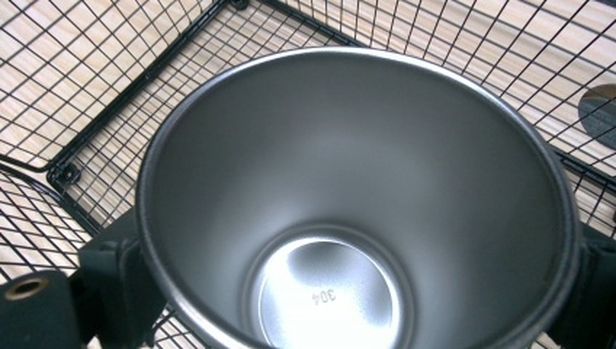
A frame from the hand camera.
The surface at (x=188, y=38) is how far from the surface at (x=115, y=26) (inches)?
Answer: 2.8 inches
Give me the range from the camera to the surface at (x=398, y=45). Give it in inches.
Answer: 9.1 inches
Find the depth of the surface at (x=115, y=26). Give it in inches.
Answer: 10.2 inches
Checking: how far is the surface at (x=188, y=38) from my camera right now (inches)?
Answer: 9.6 inches
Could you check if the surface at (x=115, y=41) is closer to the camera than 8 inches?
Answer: no
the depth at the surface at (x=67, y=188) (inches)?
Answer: 8.2 inches
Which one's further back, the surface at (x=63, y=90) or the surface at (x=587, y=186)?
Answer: the surface at (x=63, y=90)
